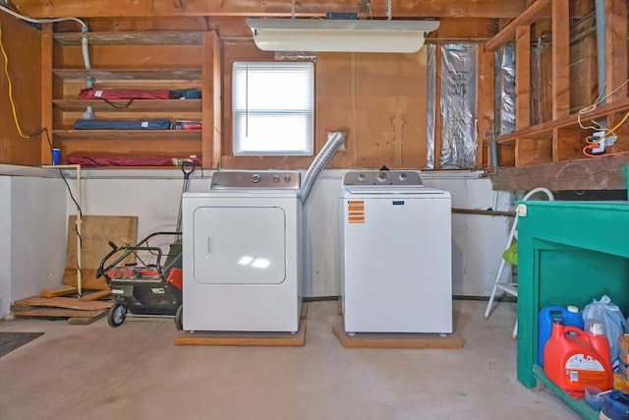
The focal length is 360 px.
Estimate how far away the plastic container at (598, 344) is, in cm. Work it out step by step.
Edge pixels: (595, 320), (610, 366)
True span: about 21.1 cm
Span in the image = sqrt((610 - 595)^2 + (366 - 320)^2) = 48 px
Distance = focal length * true span / span in the image = 360 * 21.1 / 48 = 158.3 cm
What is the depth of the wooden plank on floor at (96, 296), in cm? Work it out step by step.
Edge pixels: (78, 298), (111, 293)
True span: about 27.9 cm
Span in the image = sqrt((111 - 78)^2 + (298 - 293)^2) = 33 px
Distance = focal length * true span / span in the image = 360 * 27.9 / 33 = 304.4 cm
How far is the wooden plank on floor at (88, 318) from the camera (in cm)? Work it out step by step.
Edge pixels: (67, 322), (108, 311)
True span: about 30.6 cm
Span in the image = sqrt((108 - 67)^2 + (322 - 311)^2) = 42 px
Distance = focal length * true span / span in the image = 360 * 30.6 / 42 = 262.3 cm
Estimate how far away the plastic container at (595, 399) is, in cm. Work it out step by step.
Edge pixels: (594, 387), (594, 409)
True span: about 8.8 cm
Span in the image = 409 - 387 = 22 px
Distance = focal length * true span / span in the image = 360 * 8.8 / 22 = 144.0 cm
